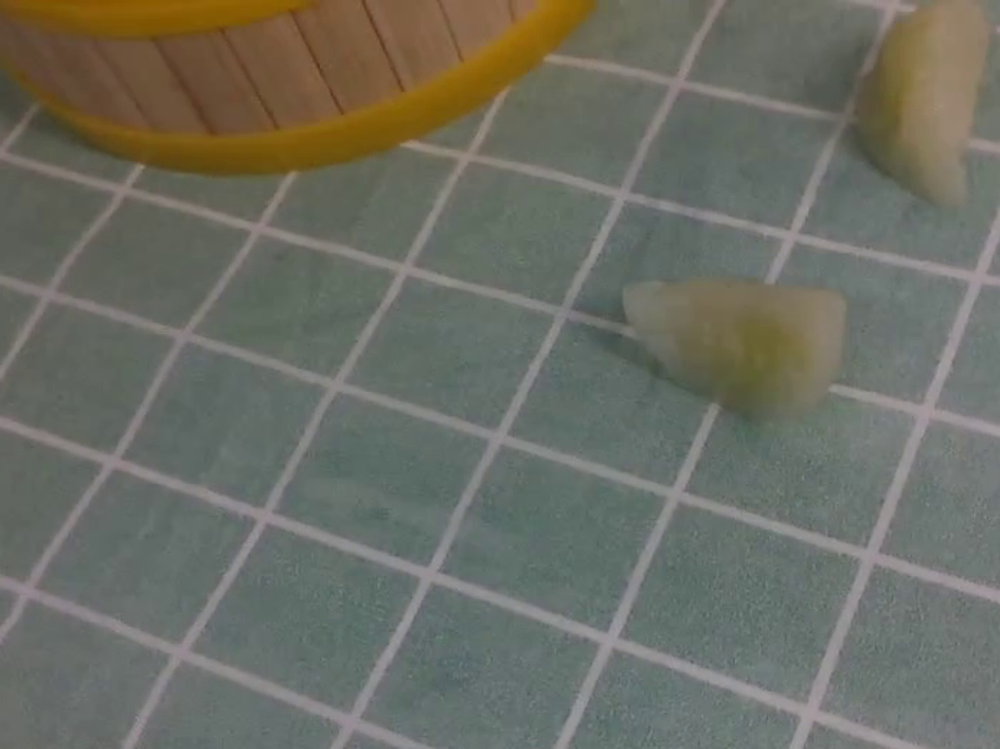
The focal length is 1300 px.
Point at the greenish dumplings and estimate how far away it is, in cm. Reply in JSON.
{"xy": [745, 343], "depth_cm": 30.2}
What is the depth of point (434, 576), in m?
0.316
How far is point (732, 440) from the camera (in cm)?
31.8
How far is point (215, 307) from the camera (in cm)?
36.5
